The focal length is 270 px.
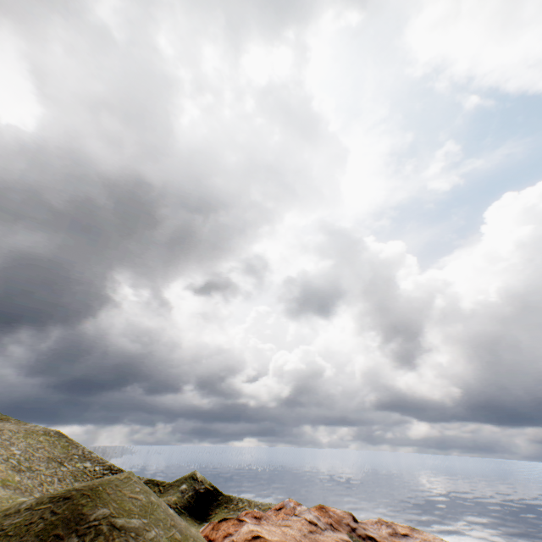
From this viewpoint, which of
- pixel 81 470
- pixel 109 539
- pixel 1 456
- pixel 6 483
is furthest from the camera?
pixel 81 470

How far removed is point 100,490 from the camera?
2052 centimetres

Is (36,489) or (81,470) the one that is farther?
(81,470)

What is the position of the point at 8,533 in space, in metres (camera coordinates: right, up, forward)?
(-16.49, -16.54, 17.05)

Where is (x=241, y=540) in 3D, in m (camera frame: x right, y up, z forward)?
(-2.36, -21.76, 21.86)

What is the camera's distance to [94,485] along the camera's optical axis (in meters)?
21.1

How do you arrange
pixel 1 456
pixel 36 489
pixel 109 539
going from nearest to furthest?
1. pixel 109 539
2. pixel 36 489
3. pixel 1 456

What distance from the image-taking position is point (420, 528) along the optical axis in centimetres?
7856

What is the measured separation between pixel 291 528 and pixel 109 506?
17.4m

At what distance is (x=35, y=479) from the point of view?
35.3 m

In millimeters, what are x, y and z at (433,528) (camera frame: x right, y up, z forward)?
(46865, -74519, 78312)

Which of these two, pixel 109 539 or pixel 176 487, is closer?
pixel 109 539

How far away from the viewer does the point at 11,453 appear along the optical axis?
37.7 meters

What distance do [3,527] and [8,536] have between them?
1465 mm

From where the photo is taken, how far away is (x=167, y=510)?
2275cm

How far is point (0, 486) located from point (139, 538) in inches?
969

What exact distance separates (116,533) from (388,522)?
38082mm

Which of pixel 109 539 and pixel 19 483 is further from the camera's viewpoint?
pixel 19 483

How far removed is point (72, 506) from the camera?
18.6 metres

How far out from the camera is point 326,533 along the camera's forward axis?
28.8 m

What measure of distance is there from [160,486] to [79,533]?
28071 millimetres

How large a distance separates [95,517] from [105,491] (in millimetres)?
2634

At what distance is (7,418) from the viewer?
54344 millimetres
